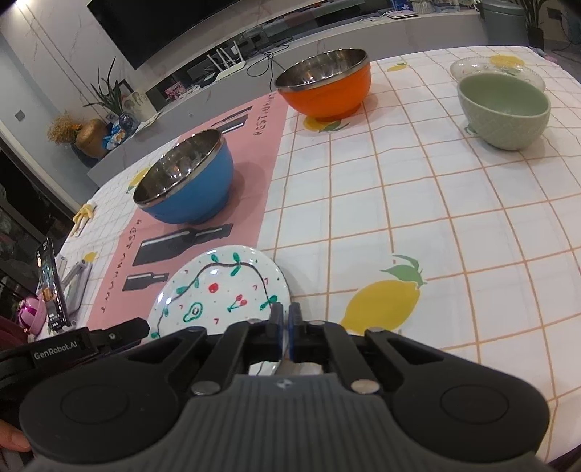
### Which is closer: point column 423, row 277, the plate at column 221, row 290?
point column 423, row 277

### How far apart are point column 120, row 41 and the plate at column 221, row 290 in real space, point to point? (Unit: mm)
about 1958 millimetres

### Estimate the distance that separates point column 291, row 119 and point column 63, row 219. (Unit: mm)
about 2965 millimetres

### Could you estimate how far point column 291, row 119 is from the camera? (Unit: mm)
about 376 millimetres

### Please determine how far apart point column 423, row 277 and point column 313, row 89 are. (Unit: mm)
about 228 millimetres

### I want the one farther from the camera, point column 310, row 49 or point column 313, row 89.
point column 310, row 49

